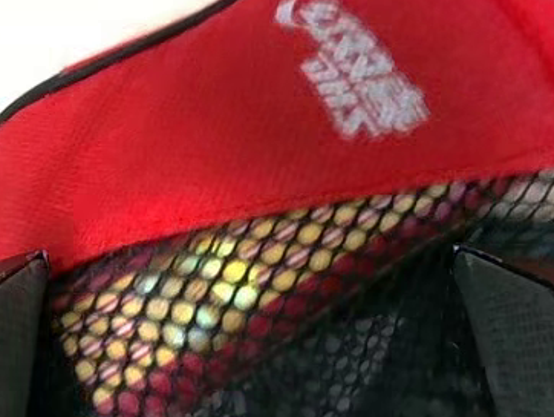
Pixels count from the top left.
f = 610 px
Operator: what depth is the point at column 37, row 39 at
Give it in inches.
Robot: 5.6 inches
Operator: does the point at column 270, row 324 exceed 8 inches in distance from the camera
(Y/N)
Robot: N
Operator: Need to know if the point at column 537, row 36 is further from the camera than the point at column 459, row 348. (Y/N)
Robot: Y
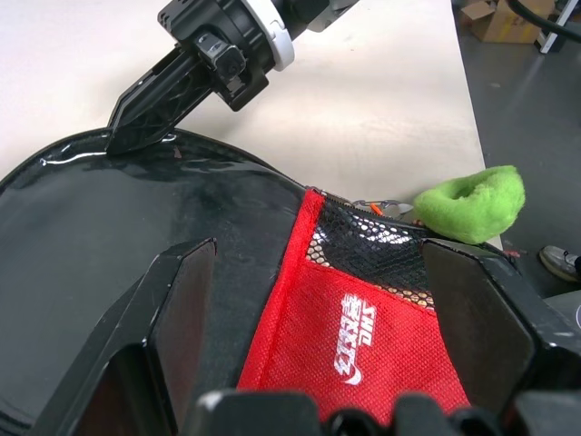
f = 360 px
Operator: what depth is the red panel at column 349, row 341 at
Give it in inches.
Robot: 5.9 inches
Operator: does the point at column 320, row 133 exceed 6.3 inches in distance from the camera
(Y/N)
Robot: Y
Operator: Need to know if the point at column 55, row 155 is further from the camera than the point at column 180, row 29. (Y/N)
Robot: Y
